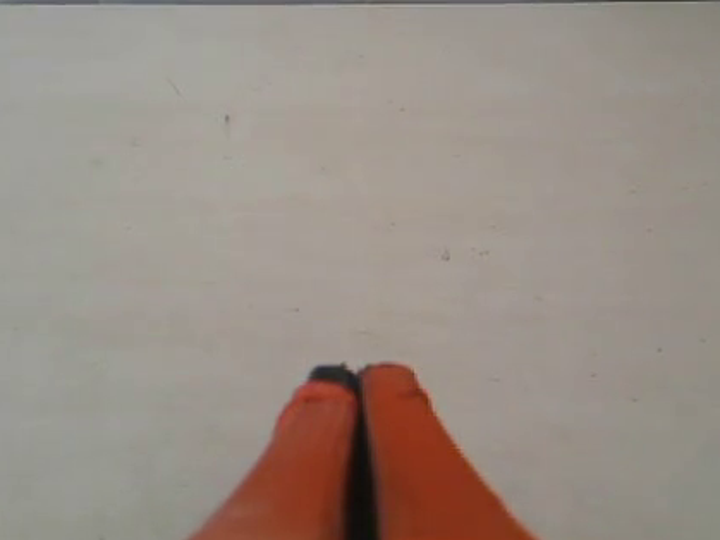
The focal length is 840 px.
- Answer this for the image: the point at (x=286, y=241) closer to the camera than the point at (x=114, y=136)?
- Yep
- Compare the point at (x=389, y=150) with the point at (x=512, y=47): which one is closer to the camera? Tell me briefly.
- The point at (x=389, y=150).
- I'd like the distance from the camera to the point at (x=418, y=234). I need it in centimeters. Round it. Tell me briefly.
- The camera is 44 cm from the point at (x=418, y=234).
